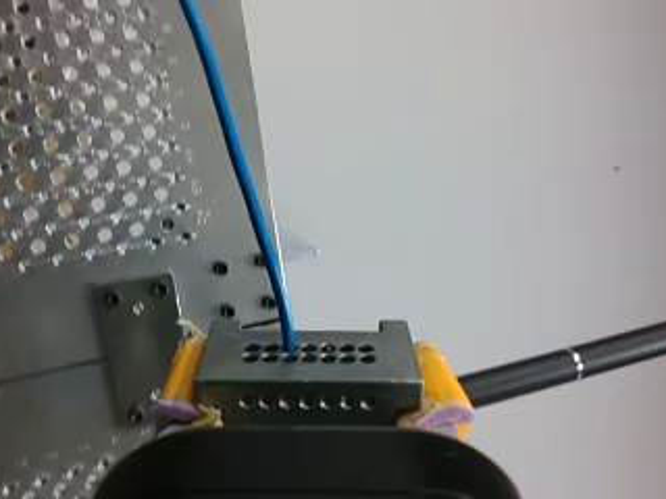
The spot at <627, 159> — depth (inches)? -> 22.1 inches
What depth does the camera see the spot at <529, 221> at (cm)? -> 53.6 centimeters
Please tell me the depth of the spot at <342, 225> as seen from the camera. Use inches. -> 18.7 inches
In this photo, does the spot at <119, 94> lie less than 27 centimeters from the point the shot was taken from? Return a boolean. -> false
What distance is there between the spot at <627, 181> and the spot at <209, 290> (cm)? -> 37.8 centimeters
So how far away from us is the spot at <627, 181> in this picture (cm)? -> 56.4 centimeters
